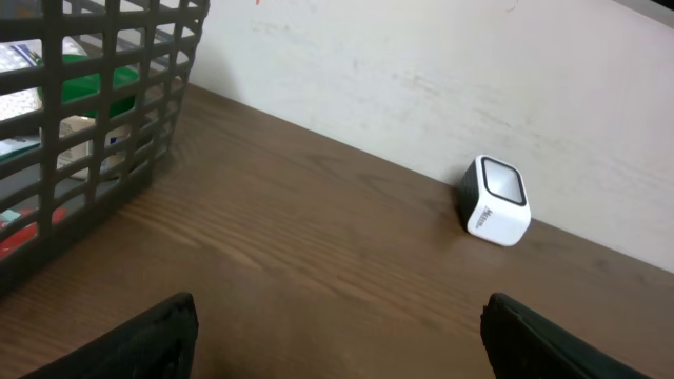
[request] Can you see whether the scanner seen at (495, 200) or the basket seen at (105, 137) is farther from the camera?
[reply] The scanner
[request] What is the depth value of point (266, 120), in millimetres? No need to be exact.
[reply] 580 mm
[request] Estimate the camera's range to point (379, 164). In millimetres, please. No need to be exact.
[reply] 599 mm
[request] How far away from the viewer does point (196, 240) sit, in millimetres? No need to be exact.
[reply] 311 mm
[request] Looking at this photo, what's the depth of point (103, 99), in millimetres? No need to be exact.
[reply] 204 mm
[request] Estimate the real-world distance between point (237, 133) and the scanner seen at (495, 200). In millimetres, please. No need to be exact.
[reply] 388 mm
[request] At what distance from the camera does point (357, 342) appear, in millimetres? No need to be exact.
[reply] 285 mm
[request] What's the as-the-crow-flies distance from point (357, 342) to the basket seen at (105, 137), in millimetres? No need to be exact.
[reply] 243 mm
